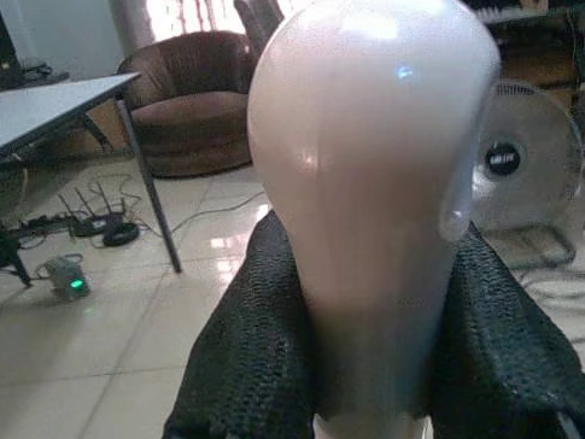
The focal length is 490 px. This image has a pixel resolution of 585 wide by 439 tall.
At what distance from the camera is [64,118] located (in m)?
1.005

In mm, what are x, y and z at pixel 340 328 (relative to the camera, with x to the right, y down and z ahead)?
(6, 14, 65)

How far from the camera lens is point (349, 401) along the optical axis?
7.5 centimetres

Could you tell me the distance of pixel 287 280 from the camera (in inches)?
2.75

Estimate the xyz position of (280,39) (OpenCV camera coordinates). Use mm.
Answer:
(-2, -29, 77)

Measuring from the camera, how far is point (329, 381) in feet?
0.240

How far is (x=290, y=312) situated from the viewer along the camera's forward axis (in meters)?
0.066

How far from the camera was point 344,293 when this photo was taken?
6.1cm

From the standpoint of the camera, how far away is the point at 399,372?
0.231 feet

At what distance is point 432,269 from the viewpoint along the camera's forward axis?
0.198 ft

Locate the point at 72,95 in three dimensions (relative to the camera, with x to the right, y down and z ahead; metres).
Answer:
(-0.511, -0.289, 1.159)

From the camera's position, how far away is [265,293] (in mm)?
68
